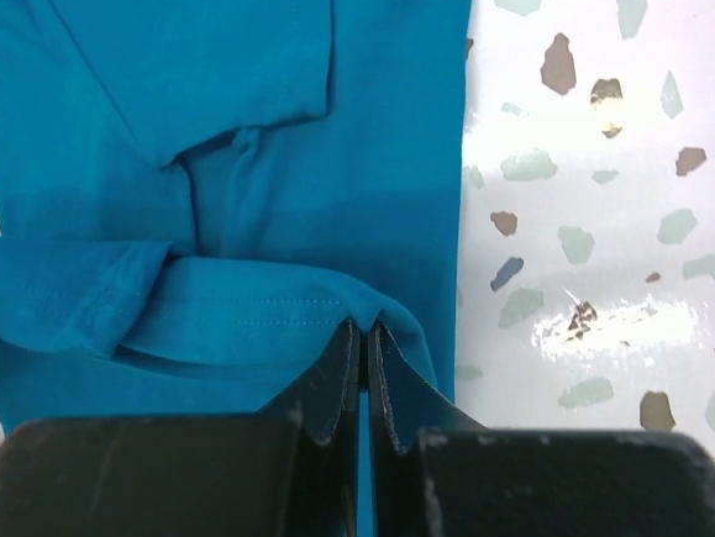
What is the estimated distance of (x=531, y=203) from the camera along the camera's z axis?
183 mm

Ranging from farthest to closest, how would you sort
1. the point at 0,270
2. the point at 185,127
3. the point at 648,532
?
the point at 185,127 > the point at 0,270 > the point at 648,532

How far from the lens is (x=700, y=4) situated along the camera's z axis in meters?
0.161

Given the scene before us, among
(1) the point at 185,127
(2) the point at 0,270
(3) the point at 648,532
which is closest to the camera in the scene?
(3) the point at 648,532

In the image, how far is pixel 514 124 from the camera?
0.181 metres

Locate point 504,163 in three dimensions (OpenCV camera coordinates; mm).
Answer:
(56, -40, 184)

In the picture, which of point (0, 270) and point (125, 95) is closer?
point (0, 270)

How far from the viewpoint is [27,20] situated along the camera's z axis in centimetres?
21.2

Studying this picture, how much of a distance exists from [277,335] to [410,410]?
0.082 meters

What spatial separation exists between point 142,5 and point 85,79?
1.55 inches

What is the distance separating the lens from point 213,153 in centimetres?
20.5

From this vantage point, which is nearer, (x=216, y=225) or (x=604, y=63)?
(x=604, y=63)

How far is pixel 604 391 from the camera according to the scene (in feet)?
0.615

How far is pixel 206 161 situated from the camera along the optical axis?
0.206m

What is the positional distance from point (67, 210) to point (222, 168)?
0.259 feet

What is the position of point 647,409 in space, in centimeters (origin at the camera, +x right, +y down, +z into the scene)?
(11.3, 5.5, 18.4)

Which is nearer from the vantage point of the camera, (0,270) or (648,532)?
(648,532)

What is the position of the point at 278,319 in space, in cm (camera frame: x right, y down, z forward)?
(-2.5, 1.6, 15.5)

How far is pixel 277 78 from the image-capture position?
18.6 centimetres

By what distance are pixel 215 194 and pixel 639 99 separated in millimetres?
167

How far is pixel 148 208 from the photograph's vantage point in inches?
8.39

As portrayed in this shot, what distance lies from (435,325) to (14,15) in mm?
224

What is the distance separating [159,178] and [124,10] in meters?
0.066
